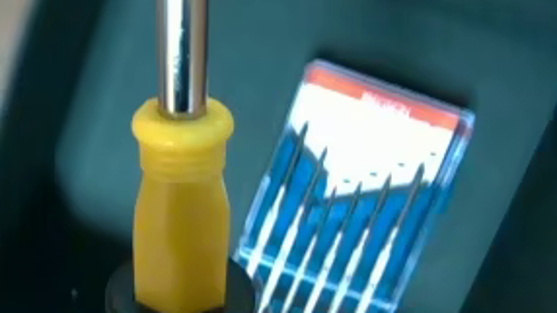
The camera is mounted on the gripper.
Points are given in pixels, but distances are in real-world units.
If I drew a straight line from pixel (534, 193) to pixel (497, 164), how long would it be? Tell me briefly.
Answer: Roughly 2.0 centimeters.
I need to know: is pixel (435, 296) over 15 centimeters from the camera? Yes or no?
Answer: Yes.
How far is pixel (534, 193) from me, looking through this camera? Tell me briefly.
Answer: Estimated at 27.3 centimeters.
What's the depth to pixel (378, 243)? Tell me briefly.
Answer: About 28.1 centimeters.
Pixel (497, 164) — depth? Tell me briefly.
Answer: Around 28.6 centimeters.
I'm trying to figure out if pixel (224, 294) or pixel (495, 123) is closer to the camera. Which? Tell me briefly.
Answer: Pixel (224, 294), I think.
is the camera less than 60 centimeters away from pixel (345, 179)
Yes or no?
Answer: Yes.
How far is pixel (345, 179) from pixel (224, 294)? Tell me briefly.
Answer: Estimated: 20.2 centimeters.
